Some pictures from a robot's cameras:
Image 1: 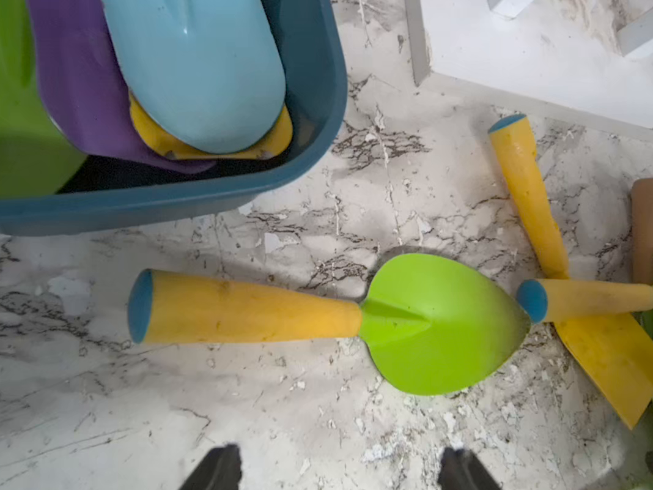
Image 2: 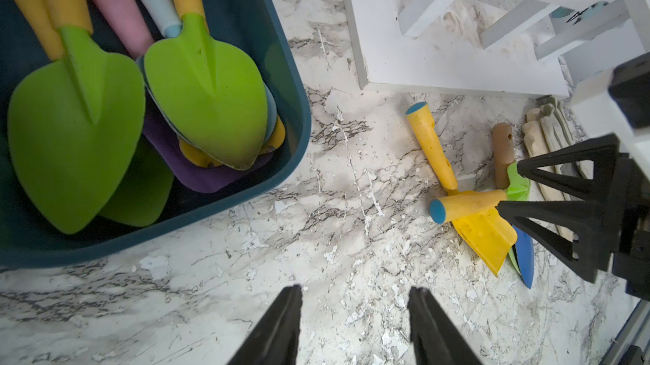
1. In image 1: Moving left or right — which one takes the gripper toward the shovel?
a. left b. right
b
